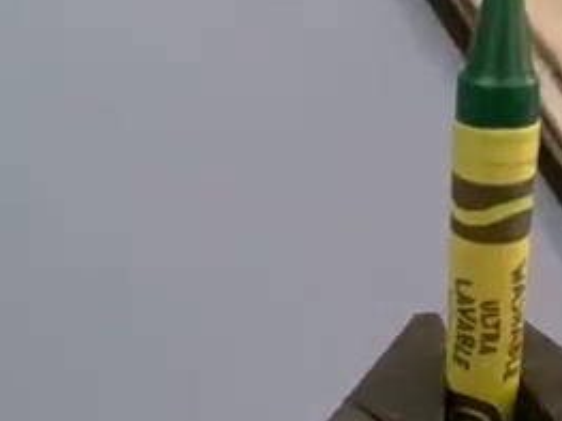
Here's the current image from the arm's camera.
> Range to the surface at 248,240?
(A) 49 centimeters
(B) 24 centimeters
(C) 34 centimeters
C
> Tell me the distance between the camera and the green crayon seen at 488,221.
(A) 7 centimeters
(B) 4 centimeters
A
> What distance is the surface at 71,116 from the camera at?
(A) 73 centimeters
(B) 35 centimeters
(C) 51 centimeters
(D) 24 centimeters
B
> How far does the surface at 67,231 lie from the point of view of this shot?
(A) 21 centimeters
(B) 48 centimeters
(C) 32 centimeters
C
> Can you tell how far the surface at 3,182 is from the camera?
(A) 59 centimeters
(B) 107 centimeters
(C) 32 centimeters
C
